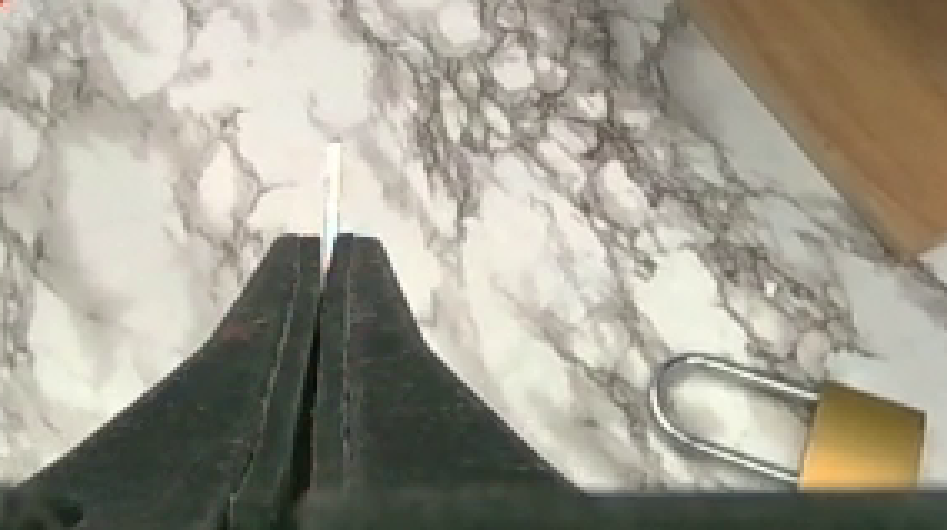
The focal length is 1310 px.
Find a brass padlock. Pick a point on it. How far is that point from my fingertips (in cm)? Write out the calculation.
Where the fingertips would meet: pixel (331, 267), depth ≈ 14.9 cm
Brass padlock: pixel (861, 445), depth ≈ 55.0 cm
Ahead = object depth - fingertip depth = 55.0 - 14.9 = 40.1 cm
Right of the fingertips ≈ 20.7 cm
Down from the fingertips ≈ 12.8 cm
Straight-line distance = sqrt(ahead^2 + right^2 + down^2) = sqrt(40.1^2 + 20.7^2 + 12.8^2) = 46.9 cm
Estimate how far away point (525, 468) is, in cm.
8.2
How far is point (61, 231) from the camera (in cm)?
63.8
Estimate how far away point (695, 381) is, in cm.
58.5
